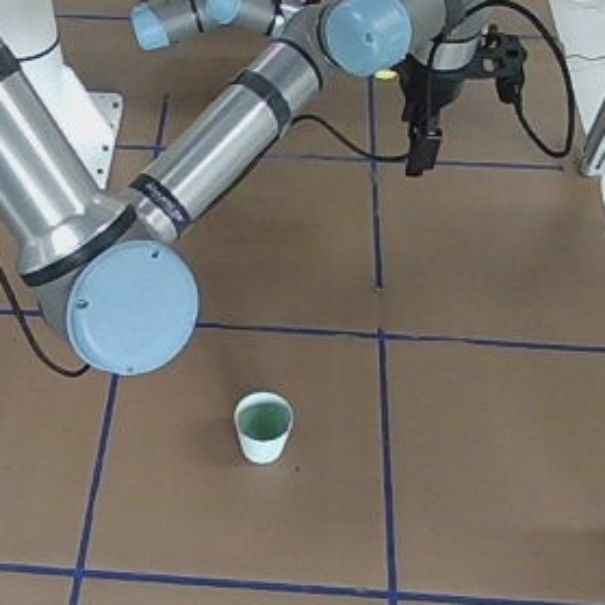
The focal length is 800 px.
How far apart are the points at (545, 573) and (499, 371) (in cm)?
30.7
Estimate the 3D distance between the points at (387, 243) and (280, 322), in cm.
24.5
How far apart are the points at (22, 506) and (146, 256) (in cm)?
54.2
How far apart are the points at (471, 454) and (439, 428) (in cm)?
5.7
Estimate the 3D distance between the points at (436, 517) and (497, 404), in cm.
21.1
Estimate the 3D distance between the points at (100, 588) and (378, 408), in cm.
46.1
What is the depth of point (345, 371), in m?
1.201
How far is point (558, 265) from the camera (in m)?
1.320
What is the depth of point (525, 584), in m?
1.016
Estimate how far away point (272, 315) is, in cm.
126.2
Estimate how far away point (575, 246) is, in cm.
134.9
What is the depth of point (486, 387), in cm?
118.7
